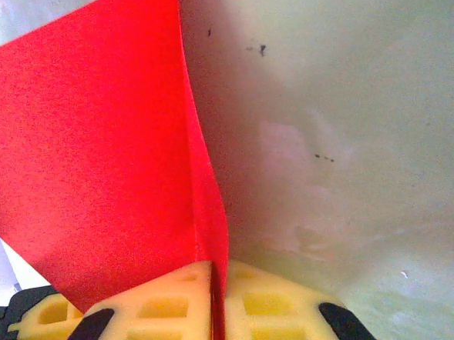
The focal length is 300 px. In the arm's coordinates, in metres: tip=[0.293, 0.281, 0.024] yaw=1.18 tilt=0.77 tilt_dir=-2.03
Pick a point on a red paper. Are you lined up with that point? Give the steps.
Red paper: pixel (86, 168)
Spot straight below the gripper: (237, 255)
Gap right in the picture ≈ -0.031 m
Gap up in the picture ≈ 0.034 m
Picture right, in the arm's axes = (cos(yaw), sin(yaw)) = (cos(1.18), sin(1.18)) = (0.381, 0.925)
Picture up, in the arm's axes = (-sin(yaw), cos(yaw)) = (-0.925, 0.381)
Move = gap right × picture right + gap up × picture up = -0.031 × (0.381, 0.925) + 0.034 × (-0.925, 0.381) = (-0.043, -0.016) m
New position = tip + move = (0.293, 0.281) + (-0.043, -0.016) = (0.250, 0.265) m
Distance to move = √((-0.043)² + (-0.016)²) = 0.046 m
Lined up (within 0.02 m)? 0.046 ≥ 0.02, so no
